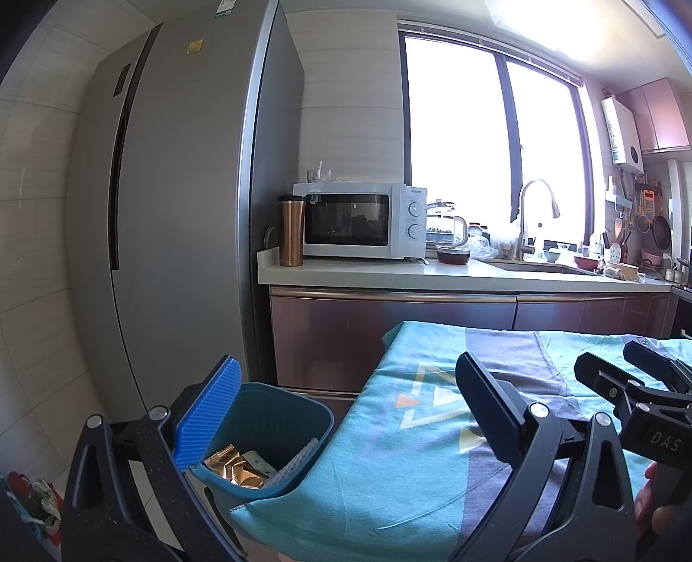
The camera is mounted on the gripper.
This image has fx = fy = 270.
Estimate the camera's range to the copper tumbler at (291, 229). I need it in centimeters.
roughly 72.4 centimeters

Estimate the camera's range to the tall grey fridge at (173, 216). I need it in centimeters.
roughly 57.4 centimeters

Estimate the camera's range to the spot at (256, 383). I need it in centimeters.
roughly 39.6 centimeters

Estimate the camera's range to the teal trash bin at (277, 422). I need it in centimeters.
roughly 38.1 centimeters

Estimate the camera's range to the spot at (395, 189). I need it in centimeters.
roughly 78.6 centimeters

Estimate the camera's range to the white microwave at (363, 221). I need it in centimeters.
roughly 84.0 centimeters

